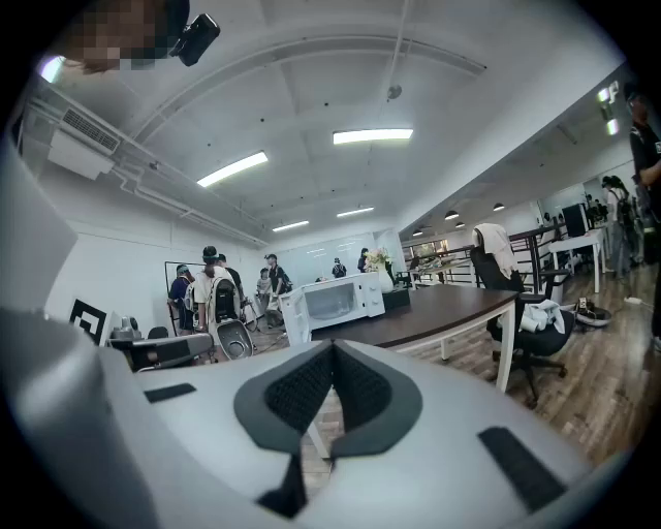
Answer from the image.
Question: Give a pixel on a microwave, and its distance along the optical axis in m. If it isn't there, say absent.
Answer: (341, 300), 0.90 meters

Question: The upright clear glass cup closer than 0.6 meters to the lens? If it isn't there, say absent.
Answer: absent

